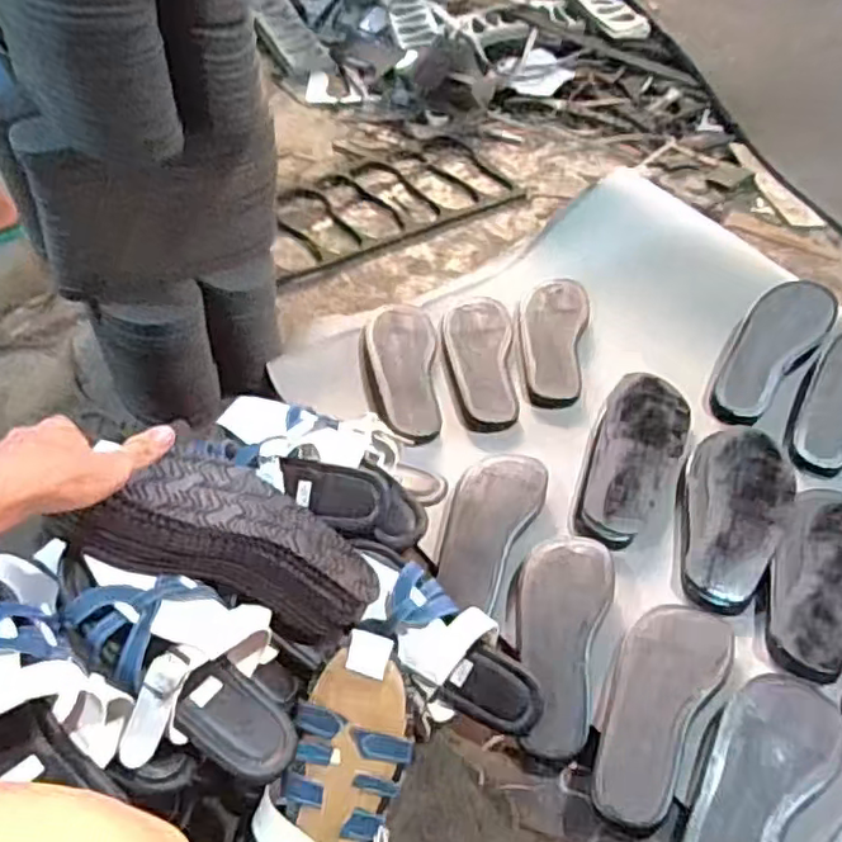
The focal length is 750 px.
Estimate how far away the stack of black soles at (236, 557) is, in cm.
62.6
